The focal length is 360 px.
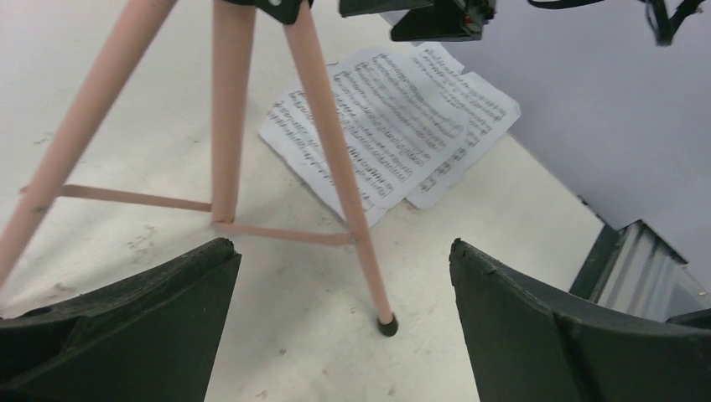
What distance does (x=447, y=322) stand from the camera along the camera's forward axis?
15.34 inches

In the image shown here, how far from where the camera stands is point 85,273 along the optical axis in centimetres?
30.2

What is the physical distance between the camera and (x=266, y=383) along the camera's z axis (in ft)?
1.01

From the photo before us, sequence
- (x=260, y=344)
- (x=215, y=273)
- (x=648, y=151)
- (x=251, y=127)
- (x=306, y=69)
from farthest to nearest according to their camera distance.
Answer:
(x=648, y=151) → (x=251, y=127) → (x=260, y=344) → (x=306, y=69) → (x=215, y=273)

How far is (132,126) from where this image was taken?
0.38 m

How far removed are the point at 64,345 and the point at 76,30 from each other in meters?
0.50

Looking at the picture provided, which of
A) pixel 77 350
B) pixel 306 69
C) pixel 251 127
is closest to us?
pixel 77 350

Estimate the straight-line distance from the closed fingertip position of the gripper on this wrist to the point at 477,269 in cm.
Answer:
5.6

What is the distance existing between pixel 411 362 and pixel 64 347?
0.34 m

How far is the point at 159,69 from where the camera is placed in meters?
0.43

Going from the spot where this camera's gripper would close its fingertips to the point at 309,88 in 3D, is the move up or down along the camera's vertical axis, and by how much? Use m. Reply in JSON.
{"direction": "up", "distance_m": 0.072}

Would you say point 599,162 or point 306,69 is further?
point 599,162

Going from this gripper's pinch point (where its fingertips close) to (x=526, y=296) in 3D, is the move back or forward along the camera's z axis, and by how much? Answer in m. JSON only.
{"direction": "back", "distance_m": 0.063}

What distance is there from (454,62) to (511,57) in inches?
3.57

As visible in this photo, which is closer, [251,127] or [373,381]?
[373,381]

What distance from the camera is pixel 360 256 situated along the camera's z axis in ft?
0.87

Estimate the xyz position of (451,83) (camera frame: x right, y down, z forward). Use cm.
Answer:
(16.2, -20.2, 59.7)

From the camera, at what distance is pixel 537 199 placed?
533 millimetres

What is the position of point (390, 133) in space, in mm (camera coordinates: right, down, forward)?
(50, -98, 497)

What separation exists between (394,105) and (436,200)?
0.16m

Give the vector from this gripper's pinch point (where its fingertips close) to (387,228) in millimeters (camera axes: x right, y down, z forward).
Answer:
(45, 10, 274)

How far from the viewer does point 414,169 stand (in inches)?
18.73

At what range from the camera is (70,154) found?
0.562ft

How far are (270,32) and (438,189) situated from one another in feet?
1.08

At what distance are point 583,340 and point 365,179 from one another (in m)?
0.38

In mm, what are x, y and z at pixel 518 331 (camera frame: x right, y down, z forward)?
(39, 30, 85)
